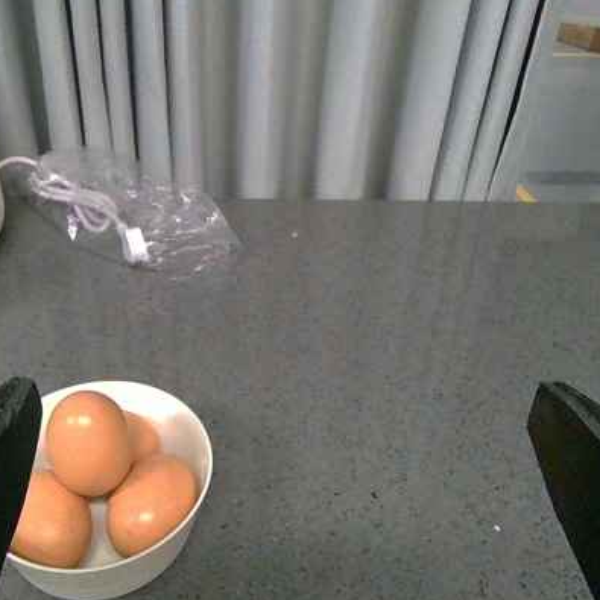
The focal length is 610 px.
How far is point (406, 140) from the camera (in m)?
0.674
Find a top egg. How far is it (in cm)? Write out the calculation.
Pixel: (91, 447)
Opposite edges: (72, 393), (106, 492)
Apparent size = sqrt((106 - 72)^2 + (492 - 393)^2) = 105 px
Real size: about 5.0 cm
Distance = focal length * real size / apparent size = 610 * 5.0 / 105 = 29.0 cm
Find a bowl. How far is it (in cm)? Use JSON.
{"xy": [105, 576], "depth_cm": 26.0}
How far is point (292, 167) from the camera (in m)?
0.703
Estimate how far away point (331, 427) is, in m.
0.386
